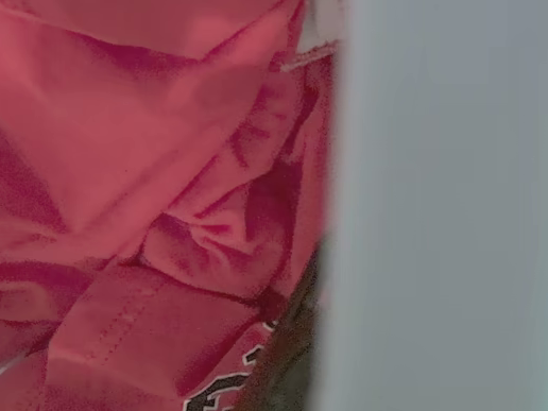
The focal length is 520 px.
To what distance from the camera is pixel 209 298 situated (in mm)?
172

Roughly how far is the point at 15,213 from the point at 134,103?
1.83 inches

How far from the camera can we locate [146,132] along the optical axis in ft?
0.435

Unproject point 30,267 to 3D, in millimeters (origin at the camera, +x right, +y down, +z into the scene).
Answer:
(-76, 19, 182)

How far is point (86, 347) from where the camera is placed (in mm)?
168

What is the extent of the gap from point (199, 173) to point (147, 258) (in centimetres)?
3.5

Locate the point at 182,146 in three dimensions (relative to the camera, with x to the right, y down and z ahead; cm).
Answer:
(-2.3, -1.5, 13.9)

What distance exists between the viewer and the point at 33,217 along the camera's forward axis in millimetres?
150

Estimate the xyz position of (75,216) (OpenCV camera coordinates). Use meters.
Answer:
(-0.052, 0.002, 0.153)

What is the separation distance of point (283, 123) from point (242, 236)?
0.116 feet

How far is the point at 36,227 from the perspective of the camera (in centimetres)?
15.2

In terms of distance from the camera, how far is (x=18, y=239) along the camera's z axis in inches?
6.62

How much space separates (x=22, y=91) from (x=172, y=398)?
9.8cm

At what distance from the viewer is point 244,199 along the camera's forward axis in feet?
0.514

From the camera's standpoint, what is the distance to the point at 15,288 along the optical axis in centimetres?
18.3

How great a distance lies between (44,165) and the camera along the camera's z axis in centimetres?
14.4
